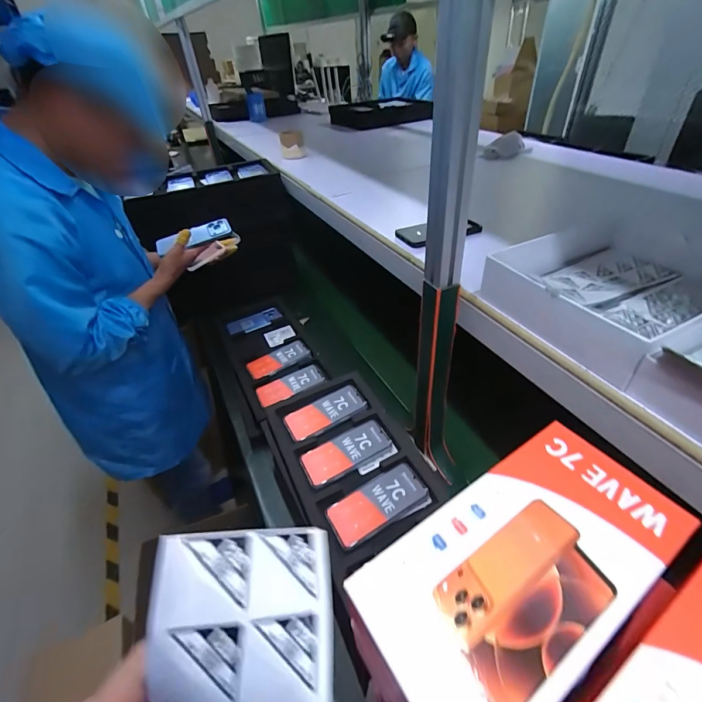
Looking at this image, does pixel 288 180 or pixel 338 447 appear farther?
pixel 288 180

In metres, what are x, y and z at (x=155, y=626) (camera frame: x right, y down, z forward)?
(-0.089, 0.127, 0.182)

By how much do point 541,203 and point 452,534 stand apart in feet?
3.562

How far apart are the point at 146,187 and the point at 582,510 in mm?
1373

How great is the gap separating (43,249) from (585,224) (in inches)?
47.09

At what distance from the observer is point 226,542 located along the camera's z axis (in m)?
0.198

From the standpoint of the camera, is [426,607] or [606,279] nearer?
[426,607]

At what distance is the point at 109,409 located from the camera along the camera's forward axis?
2.962 feet

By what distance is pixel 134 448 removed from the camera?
38.59 inches

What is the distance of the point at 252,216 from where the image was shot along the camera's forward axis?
3.986ft

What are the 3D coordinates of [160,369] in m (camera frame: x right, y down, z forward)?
(-0.442, 0.041, 0.899)

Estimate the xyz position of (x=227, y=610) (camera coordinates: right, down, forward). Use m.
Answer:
(-0.059, 0.125, 0.188)

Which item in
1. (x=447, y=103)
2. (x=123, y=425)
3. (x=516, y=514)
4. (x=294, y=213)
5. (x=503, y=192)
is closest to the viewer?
(x=516, y=514)

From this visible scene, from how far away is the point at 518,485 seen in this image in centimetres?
23.1

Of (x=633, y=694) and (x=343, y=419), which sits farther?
(x=343, y=419)

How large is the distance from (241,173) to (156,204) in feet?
0.931

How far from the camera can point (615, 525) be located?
0.207 metres

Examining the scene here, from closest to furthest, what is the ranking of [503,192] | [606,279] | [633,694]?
[633,694] < [606,279] < [503,192]

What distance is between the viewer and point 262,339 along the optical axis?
1149 millimetres

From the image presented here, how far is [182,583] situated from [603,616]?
0.202 metres

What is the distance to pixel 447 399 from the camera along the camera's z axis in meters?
0.753

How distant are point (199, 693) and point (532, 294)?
1.546 feet

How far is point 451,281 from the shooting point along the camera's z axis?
1.840 ft
